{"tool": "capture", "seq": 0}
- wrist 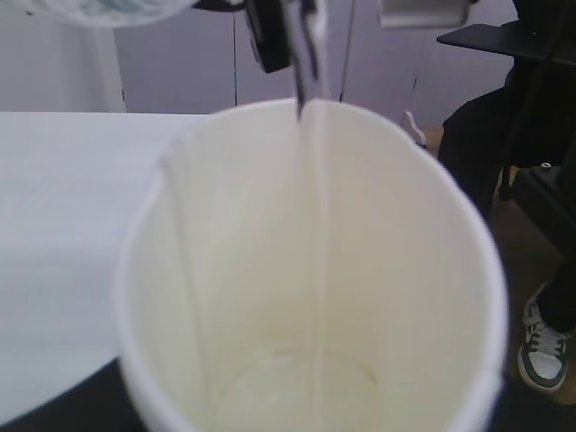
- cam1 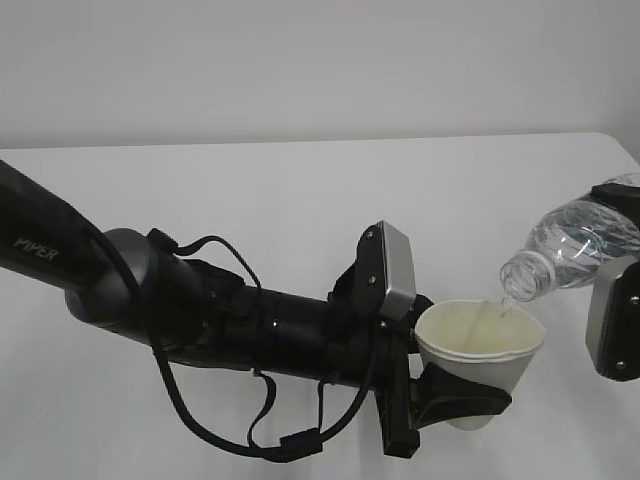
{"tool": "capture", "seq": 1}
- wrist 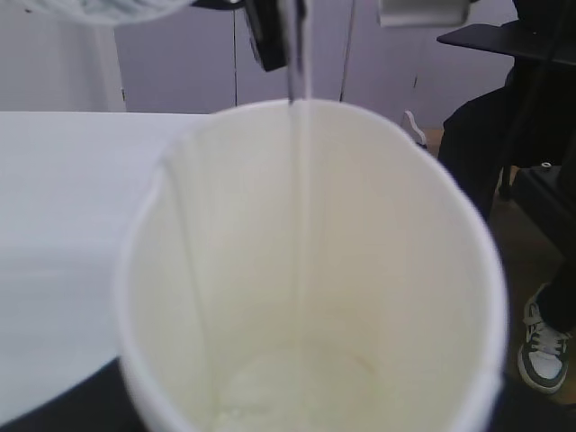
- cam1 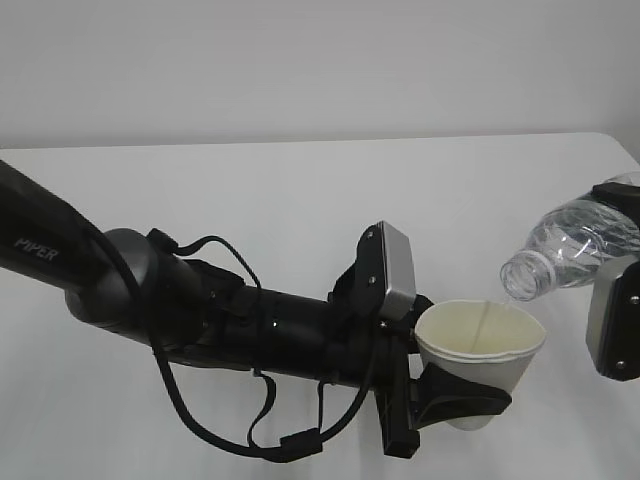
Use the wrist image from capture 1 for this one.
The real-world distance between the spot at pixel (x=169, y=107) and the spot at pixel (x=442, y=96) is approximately 3.8 ft.
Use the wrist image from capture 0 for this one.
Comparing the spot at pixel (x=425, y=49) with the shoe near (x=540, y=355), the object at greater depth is the spot at pixel (x=425, y=49).
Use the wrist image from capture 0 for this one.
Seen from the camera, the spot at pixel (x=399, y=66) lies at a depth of 5.8 ft.
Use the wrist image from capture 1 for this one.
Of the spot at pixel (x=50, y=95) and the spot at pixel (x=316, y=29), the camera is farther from the spot at pixel (x=316, y=29).
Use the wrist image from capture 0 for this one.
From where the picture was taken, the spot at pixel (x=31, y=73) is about 3.0 ft away.
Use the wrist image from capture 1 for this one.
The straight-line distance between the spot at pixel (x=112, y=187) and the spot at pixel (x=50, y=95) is 2.7 ft.
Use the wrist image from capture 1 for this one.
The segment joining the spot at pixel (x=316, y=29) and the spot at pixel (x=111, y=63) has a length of 2.3 ft.
